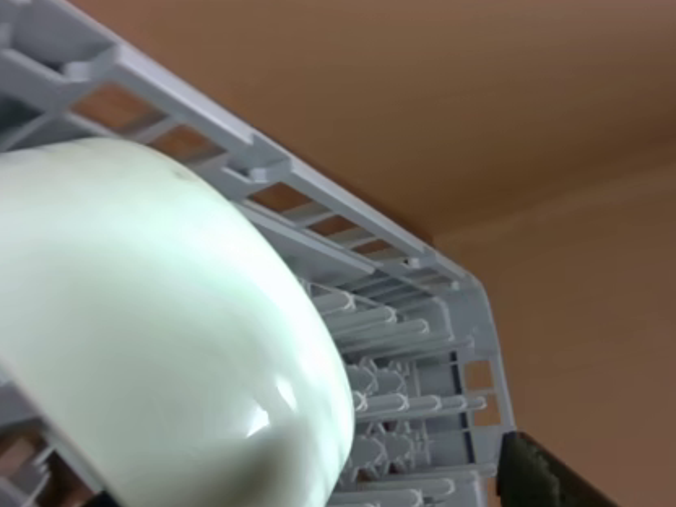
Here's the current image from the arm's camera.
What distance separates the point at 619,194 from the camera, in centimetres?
about 63.4cm
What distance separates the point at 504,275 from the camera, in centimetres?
about 68.7cm
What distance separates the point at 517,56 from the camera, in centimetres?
about 38.8cm
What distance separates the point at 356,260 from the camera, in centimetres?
about 38.1cm
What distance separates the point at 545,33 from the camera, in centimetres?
about 36.8cm
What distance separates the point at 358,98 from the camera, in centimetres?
about 40.7cm
